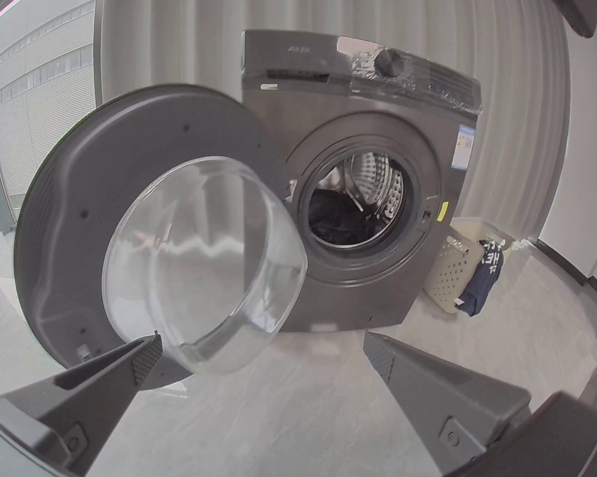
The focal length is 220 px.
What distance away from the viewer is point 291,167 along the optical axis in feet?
1.486

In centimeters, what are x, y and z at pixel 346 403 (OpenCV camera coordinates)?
(15.3, 46.7, 53.5)

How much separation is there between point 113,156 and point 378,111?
0.469m

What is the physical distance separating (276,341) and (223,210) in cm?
57.6

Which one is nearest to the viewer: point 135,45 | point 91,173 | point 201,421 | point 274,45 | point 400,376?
point 400,376

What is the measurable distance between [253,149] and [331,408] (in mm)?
664

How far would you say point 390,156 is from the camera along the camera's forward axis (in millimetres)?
463

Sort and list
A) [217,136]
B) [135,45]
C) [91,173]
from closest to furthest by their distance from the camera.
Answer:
[91,173] < [217,136] < [135,45]

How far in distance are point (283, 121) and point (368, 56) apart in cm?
22.3

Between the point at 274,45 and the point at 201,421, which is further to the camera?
the point at 201,421

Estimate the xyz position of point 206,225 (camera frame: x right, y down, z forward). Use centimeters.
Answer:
(-11.5, -1.6, 25.6)

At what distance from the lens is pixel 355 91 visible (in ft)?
1.239

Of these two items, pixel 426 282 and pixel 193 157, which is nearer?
pixel 193 157

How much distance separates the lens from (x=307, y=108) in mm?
386

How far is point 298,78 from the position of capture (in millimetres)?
353

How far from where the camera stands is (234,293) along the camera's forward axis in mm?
337

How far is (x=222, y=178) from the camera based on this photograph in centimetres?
25.3

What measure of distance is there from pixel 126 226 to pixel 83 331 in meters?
0.121

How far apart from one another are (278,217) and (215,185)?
10.8 cm

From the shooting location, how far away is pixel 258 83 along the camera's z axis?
34.9cm

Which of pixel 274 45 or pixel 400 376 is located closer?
pixel 400 376

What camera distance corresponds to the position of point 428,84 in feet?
1.243

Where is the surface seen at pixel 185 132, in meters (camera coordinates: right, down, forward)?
(-0.111, -0.108, 0.183)
